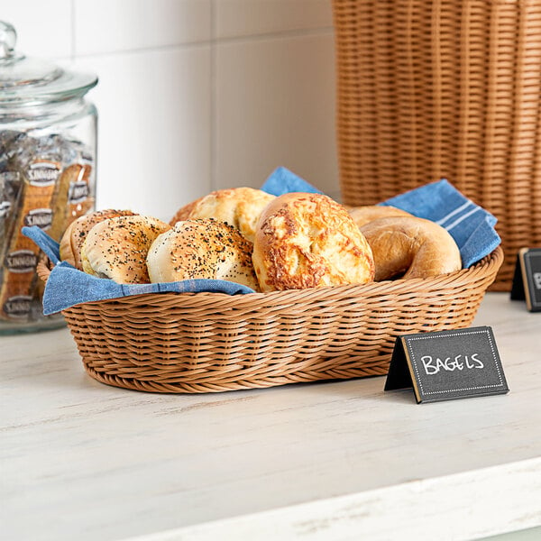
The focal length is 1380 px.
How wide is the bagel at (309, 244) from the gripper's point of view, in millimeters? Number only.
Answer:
96
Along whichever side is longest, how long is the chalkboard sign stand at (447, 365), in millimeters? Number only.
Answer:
92
